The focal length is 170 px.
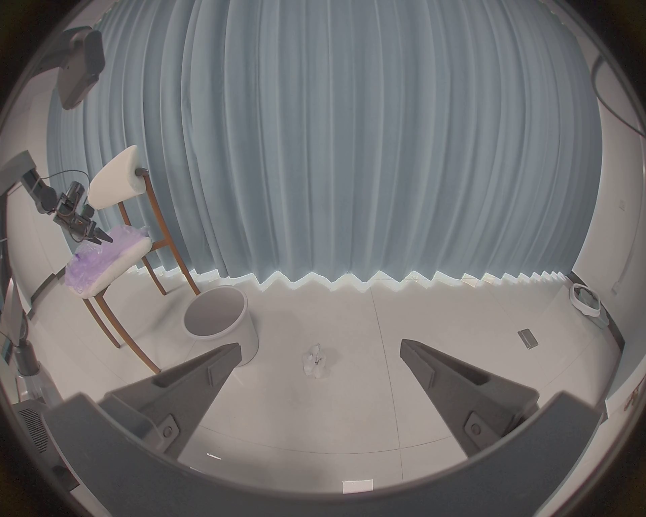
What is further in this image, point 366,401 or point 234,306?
point 234,306

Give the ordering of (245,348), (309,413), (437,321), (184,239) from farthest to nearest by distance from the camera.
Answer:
(184,239)
(437,321)
(245,348)
(309,413)

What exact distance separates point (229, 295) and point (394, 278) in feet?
2.559

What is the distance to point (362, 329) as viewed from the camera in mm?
677

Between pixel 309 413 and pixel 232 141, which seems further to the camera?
pixel 232 141

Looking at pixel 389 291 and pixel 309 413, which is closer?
pixel 309 413

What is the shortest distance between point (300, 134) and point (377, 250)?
0.621 meters

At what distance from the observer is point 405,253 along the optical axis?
30.92 inches

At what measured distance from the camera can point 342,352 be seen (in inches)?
23.46

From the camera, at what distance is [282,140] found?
566 millimetres

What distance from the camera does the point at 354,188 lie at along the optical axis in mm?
699

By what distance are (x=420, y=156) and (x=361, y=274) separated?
0.599m

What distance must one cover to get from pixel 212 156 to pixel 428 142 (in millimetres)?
891

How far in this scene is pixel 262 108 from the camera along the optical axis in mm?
548

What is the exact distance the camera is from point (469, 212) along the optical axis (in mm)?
650

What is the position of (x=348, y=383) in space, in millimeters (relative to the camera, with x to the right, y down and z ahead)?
(85, 408, 497)

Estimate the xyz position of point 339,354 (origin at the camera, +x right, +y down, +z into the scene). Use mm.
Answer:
(63, 348, 592)

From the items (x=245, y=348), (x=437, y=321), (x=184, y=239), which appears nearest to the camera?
(x=245, y=348)

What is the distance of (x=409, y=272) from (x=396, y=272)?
8.8 cm

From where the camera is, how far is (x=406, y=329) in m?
0.649

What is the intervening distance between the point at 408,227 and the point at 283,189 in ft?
1.848

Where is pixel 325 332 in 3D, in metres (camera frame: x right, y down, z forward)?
(0.013, 0.296, 0.676)

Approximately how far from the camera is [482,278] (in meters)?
0.821
